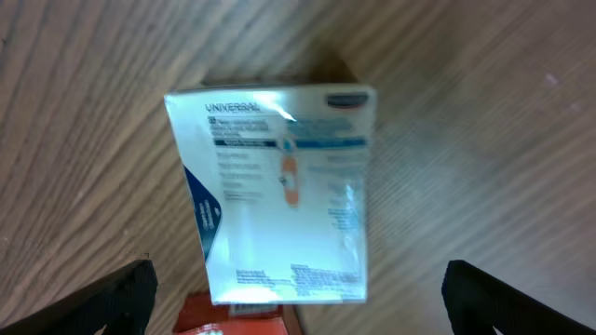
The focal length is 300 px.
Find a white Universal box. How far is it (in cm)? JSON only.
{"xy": [278, 186], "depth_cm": 12.9}
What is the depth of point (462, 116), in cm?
15.3
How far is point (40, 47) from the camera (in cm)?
14.6
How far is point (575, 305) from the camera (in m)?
0.200
